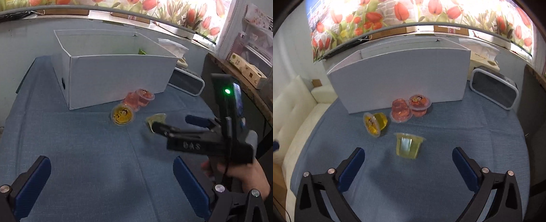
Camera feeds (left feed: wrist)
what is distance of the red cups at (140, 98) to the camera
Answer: 35 cm
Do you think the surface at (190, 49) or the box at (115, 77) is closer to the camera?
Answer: the box at (115, 77)
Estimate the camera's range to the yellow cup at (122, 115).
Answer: 29 cm
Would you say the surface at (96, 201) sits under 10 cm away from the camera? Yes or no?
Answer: no
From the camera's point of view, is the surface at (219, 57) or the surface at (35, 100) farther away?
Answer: the surface at (219, 57)
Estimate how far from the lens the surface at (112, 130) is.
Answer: 29 cm
